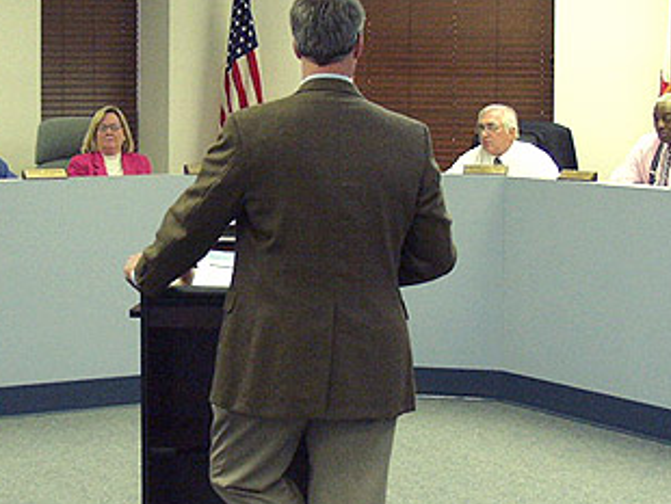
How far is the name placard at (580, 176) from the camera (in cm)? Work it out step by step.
Opposite edges: (559, 174), (598, 177)
True span ≈ 16.3 cm
Span in the image = sqrt((598 - 559)^2 + (177 - 174)^2) = 39 px
Focal length ≈ 1710 px
Distance = focal length * true span / span in the image = 1710 * 16.3 / 39 = 714.7 cm
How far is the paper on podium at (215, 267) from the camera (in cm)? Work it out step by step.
Opposite edges: (191, 271), (233, 271)
True span ≈ 10.5 cm
Span in the image = 233 - 191 = 42 px
Distance = focal length * true span / span in the image = 1710 * 10.5 / 42 = 427.5 cm
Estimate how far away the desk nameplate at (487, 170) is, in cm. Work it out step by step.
Opposite edges: (463, 168), (507, 170)
True span ≈ 19.3 cm
Span in the image = sqrt((507 - 463)^2 + (170 - 168)^2) = 44 px
Distance = focal length * true span / span in the image = 1710 * 19.3 / 44 = 750.1 cm
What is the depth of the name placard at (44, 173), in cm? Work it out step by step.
Opposite edges: (21, 174), (67, 173)
True span ≈ 19.3 cm
Span in the image = sqrt((67 - 21)^2 + (174 - 173)^2) = 46 px
Distance = focal length * true span / span in the image = 1710 * 19.3 / 46 = 717.5 cm
